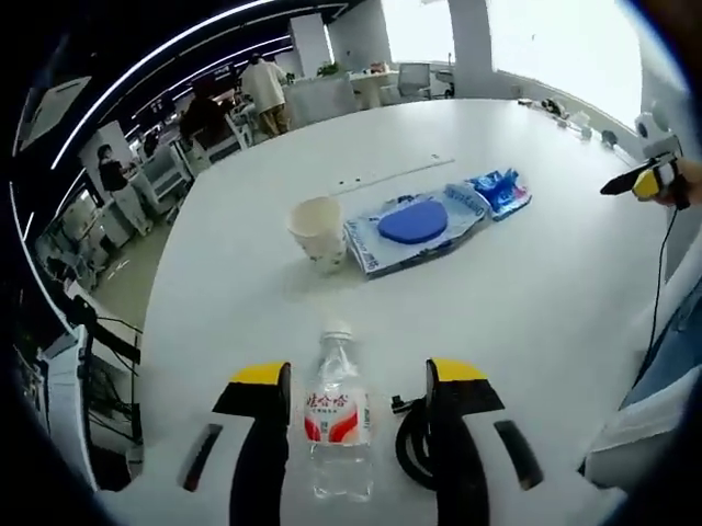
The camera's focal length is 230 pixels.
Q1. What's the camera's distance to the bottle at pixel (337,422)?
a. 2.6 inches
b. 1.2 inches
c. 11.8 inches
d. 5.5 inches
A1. d

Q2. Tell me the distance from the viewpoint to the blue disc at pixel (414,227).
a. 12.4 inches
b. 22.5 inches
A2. a

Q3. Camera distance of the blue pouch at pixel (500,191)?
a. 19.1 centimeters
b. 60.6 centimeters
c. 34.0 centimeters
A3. c

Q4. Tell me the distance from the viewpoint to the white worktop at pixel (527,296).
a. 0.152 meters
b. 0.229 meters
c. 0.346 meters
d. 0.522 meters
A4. b

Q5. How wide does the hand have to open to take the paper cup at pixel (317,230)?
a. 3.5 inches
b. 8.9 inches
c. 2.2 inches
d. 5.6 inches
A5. c

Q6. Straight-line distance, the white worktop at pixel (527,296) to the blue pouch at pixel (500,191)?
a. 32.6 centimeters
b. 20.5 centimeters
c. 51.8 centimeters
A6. b

